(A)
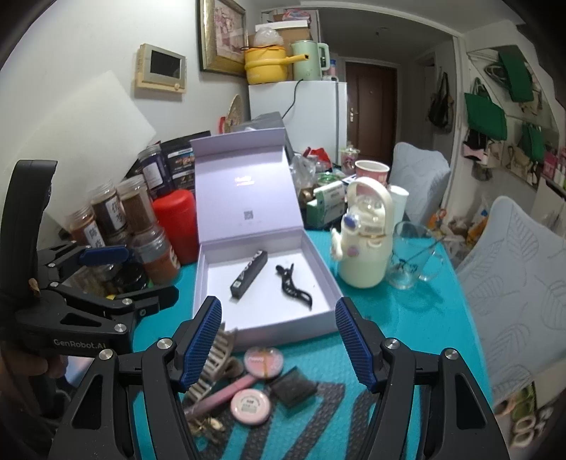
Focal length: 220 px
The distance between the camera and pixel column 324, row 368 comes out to 10 in.
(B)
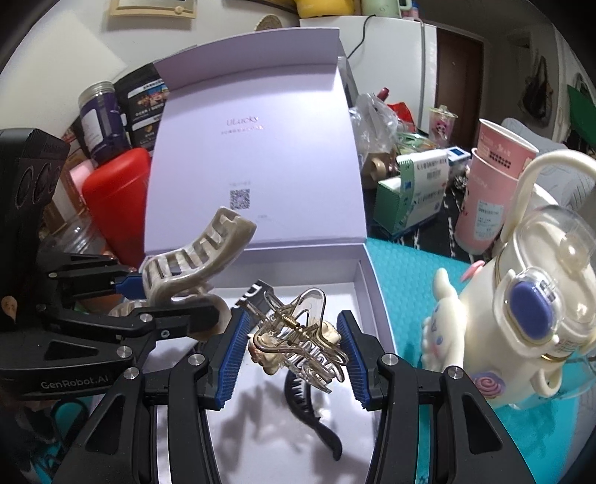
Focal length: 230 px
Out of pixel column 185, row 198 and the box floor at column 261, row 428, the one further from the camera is pixel column 185, row 198.
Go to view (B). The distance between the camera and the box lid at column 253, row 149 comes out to 8 in.
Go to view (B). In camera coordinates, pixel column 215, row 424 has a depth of 6 in.
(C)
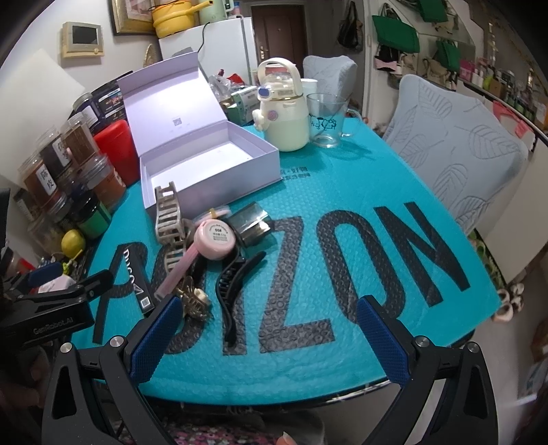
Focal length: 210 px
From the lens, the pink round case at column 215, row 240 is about 9 in away.
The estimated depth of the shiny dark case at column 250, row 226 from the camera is 10 in.
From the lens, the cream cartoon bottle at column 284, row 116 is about 14 in away.
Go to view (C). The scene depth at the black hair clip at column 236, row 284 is 9 in.
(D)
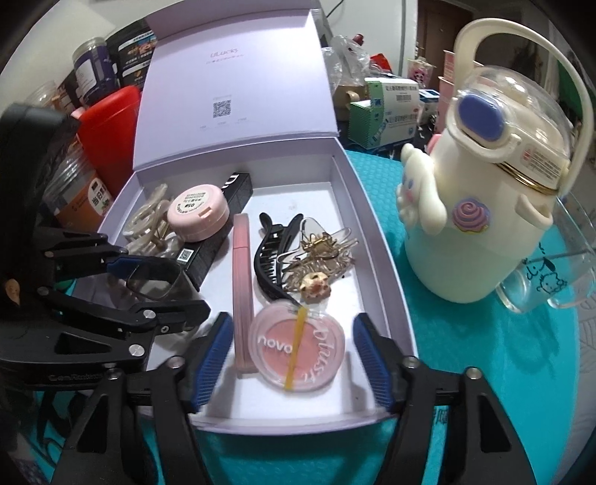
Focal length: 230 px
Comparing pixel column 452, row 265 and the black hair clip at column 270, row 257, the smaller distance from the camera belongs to pixel column 452, row 265.
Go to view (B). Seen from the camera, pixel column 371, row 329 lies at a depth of 7 in.
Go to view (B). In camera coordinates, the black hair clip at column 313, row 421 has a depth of 5 in.
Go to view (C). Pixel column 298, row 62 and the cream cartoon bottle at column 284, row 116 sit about 156 in from each other.
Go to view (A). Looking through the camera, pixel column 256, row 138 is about 19 in away.
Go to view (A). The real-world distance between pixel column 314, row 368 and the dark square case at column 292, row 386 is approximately 2 in.
